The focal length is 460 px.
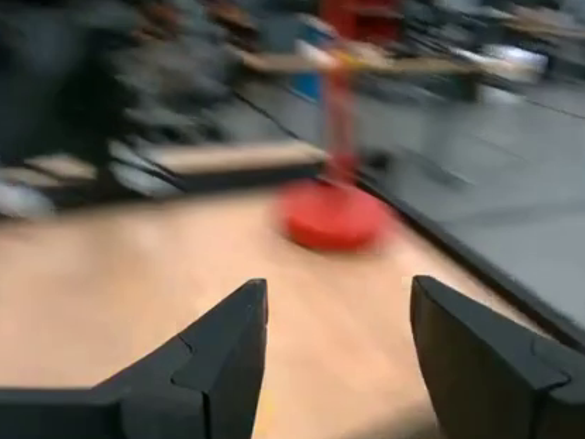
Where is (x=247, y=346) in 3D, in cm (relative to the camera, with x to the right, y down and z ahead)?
(-0.8, 2.2, 8.0)

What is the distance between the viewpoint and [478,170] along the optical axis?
3185mm

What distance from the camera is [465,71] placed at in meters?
2.676

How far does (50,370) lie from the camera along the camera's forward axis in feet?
1.151

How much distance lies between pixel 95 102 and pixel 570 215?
2.966 meters

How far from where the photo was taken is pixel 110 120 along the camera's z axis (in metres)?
0.214

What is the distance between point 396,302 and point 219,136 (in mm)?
1978

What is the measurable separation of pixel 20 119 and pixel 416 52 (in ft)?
8.847

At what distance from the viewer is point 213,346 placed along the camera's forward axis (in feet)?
0.230

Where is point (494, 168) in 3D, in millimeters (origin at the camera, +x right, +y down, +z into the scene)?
(1436, -362, 3237)

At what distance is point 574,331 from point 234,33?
6.741 ft

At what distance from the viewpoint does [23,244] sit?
1.647ft

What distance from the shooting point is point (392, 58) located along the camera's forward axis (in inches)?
96.79

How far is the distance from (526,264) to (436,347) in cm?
231.4

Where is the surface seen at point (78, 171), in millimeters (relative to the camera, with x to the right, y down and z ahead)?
(-290, -65, 612)

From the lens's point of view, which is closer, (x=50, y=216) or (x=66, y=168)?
(x=50, y=216)

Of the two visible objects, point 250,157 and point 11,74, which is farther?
point 250,157

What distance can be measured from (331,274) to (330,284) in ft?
0.061

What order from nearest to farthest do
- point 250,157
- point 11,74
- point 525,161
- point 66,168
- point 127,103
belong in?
point 11,74 → point 127,103 → point 66,168 → point 250,157 → point 525,161

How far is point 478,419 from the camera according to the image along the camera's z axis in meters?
0.075

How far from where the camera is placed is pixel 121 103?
0.708 feet

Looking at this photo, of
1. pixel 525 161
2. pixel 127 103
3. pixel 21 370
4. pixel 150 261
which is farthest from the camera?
pixel 525 161

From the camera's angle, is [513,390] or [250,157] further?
[250,157]
